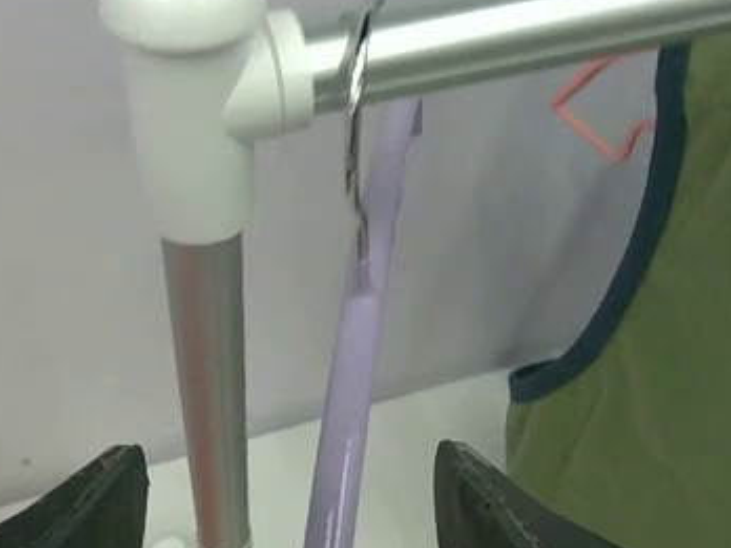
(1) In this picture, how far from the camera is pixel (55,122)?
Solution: 47.2 cm
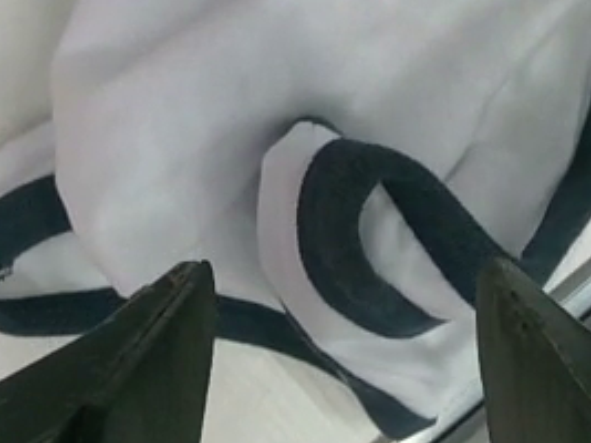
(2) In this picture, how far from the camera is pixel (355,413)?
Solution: 29.7 cm
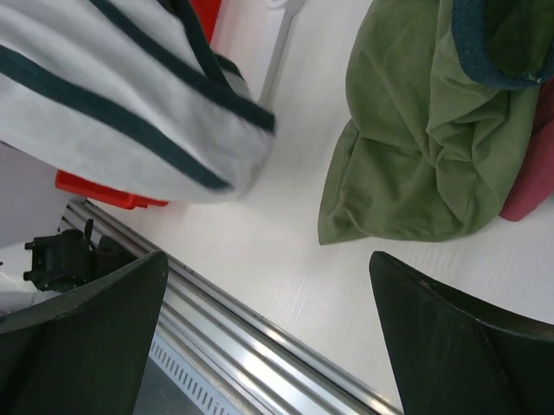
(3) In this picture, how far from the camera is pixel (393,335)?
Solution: 12.2 cm
